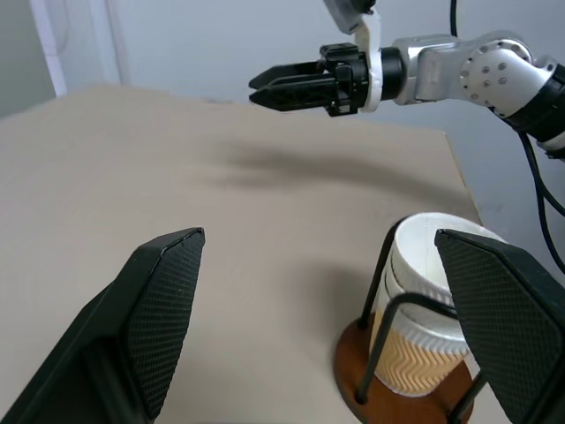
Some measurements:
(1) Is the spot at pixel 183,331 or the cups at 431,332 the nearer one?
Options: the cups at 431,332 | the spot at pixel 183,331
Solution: the spot at pixel 183,331
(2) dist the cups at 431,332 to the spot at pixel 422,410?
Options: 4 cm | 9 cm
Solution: 9 cm
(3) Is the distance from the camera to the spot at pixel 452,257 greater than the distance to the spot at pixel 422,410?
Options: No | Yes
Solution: No
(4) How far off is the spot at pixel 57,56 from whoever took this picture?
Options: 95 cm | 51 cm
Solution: 95 cm
